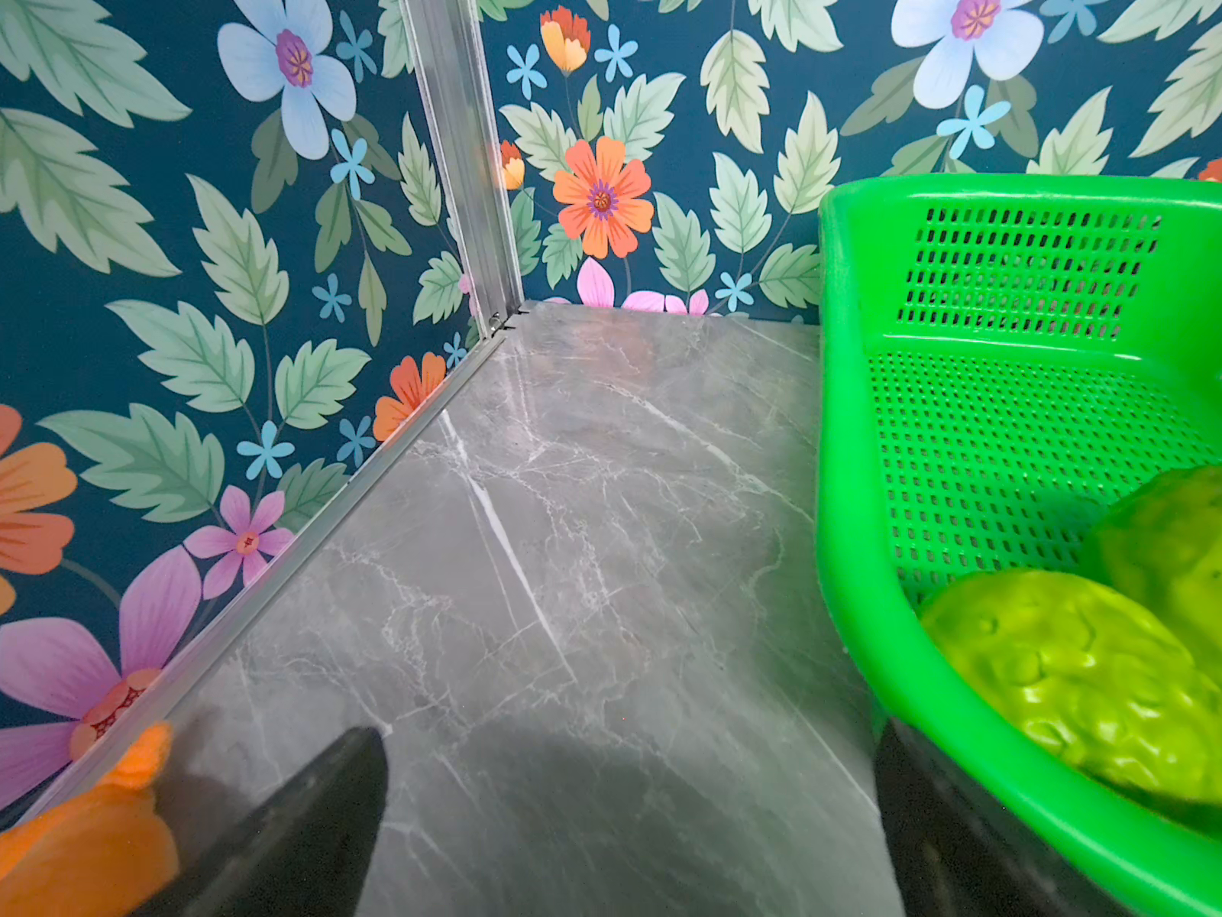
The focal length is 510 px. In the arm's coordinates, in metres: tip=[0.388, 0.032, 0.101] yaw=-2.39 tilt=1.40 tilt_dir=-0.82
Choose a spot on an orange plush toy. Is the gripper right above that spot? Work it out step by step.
Orange plush toy: at (67, 850)
Spot straight below the gripper: (649, 906)
Offset right in the image ≈ -0.145 m
Offset up in the image ≈ 0.001 m
Image right, in the arm's axes = (cos(yaw), sin(yaw)) = (cos(-2.39), sin(-2.39)) = (-0.731, -0.683)
Image up, in the arm's axes = (-sin(yaw), cos(yaw)) = (0.683, -0.731)
Move = offset right × image right + offset up × image up = -0.145 × (-0.731, -0.683) + 0.001 × (0.683, -0.731) = (0.107, 0.098) m
Goal = tip + move = (0.388, 0.032) + (0.107, 0.098) = (0.495, 0.130) m
Length of the move = √(0.107² + 0.098²) = 0.145 m
Lined up (within 0.02 m)? 0.145 ≥ 0.02, so no
